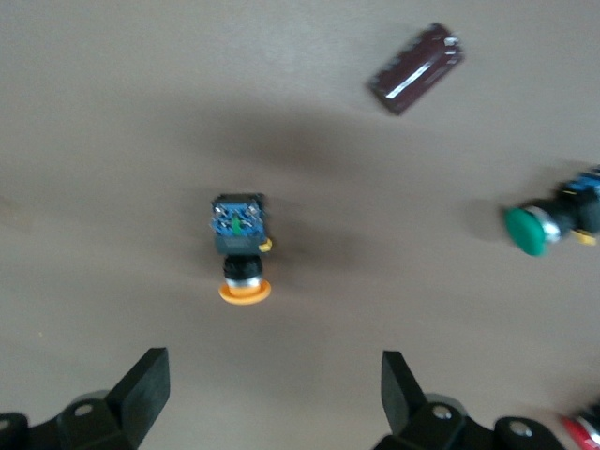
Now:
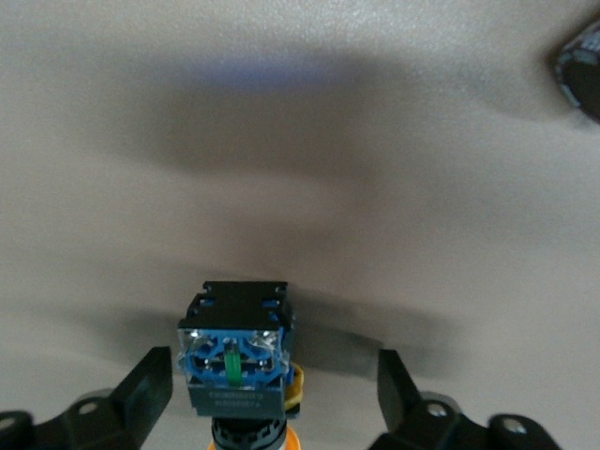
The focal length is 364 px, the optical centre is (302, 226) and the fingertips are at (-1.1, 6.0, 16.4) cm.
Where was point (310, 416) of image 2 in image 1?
[277, 275]
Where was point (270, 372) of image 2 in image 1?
[253, 229]
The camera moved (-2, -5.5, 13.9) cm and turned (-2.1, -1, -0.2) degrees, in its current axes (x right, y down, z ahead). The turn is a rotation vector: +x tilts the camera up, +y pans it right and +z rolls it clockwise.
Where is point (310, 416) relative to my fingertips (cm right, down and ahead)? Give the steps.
Same point in image 1: (277, 275)
Lens distortion: small
Without the rotation = (277, 275) rotated by (2.1, 1, 0.2) degrees = (283, 261)
Shift in y = 261 − 416 = -155 px
Pixels from centre = 261 − 226 = 35 px
Depth = (focal length × move down − pixels from centre × move ahead) / shift = (364 × (-5.5) − 35 × 13.9) / (-155) = (-2002 − 486.5) / (-155) = -2488.5 / (-155) = 16.1 cm
Right of the camera = (x − centre x) × depth / focal length = (310 − 302) × 16.1 / 364 = 0.4 cm
Down from the camera = (y − centre y) × depth / focal length = (416 − 226) × 16.1 / 364 = 8.4 cm
Offset = (right, down, depth) − fingertips = (0.4, 8.4, 16.1) − (-1.1, 6.0, 16.4) = (1.5, 2.4, -0.3) cm
Is that point where the fingertips would close? no
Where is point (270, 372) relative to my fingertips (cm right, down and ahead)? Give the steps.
Same point in image 1: (253, 229)
Lens distortion: small
Without the rotation = (253, 229) rotated by (2.1, 1, 0.2) degrees = (259, 216)
Shift in y = 216 − 372 = -156 px
Pixels from centre = 216 − 226 = -10 px
Depth = (focal length × move down − pixels from centre × move ahead) / shift = (364 × (-5.5) − (-10) × 13.9) / (-156) = (-2002 − (-139)) / (-156) = -1863 / (-156) = 11.9 cm
Right of the camera = (x − centre x) × depth / focal length = (270 − 302) × 11.9 / 364 = -1.0 cm
Down from the camera = (y − centre y) × depth / focal length = (372 − 226) × 11.9 / 364 = 4.8 cm
Offset = (right, down, depth) − fingertips = (-1.0, 4.8, 11.9) − (-1.1, 6.0, 16.4) = (0.1, -1.2, -4.5) cm
Is that point where the fingertips would close? maybe
